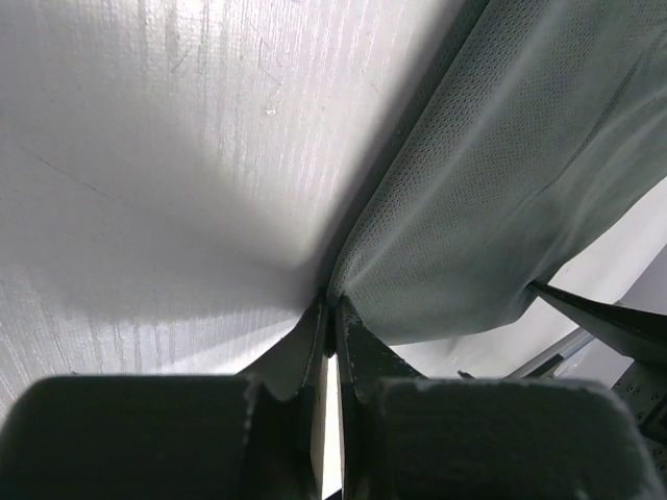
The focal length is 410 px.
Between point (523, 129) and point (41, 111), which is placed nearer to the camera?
point (41, 111)

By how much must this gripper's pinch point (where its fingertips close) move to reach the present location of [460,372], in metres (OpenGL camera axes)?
(0.106, -0.073, -0.178)

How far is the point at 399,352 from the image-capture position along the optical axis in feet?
0.75

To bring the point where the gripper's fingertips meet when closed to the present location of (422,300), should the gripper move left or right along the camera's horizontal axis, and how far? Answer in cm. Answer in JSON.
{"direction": "right", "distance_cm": 4.4}

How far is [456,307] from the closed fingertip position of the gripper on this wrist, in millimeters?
96

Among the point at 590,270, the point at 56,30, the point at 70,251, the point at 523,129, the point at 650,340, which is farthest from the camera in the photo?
the point at 590,270

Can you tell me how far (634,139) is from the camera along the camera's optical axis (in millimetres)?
210

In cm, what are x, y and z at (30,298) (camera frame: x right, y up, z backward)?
(-6.3, -0.8, -8.6)

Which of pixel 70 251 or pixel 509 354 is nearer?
pixel 70 251

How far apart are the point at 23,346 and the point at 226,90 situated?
0.239 feet

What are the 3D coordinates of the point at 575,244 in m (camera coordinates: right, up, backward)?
(0.159, 0.010, -0.261)

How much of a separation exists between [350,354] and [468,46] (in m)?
0.09

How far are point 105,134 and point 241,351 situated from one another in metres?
0.09

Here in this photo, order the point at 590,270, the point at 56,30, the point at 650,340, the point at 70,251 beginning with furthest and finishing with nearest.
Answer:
1. the point at 590,270
2. the point at 650,340
3. the point at 70,251
4. the point at 56,30

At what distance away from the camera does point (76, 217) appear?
3.22 inches

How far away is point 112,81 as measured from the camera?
0.07m

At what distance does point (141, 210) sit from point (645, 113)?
23.5 cm

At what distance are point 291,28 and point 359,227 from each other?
0.214 ft

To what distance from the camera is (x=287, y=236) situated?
0.396 feet

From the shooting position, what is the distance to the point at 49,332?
0.308ft

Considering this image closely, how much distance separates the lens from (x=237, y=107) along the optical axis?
0.09 meters

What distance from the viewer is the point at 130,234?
0.09 metres

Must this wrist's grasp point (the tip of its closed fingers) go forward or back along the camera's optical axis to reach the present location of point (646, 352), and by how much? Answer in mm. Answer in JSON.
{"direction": "forward", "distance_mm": 73}

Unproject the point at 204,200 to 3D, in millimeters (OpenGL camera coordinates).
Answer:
(-30, 14, -97)

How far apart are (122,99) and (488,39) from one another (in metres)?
0.10

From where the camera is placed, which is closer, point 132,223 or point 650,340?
point 132,223

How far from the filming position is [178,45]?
0.07 metres
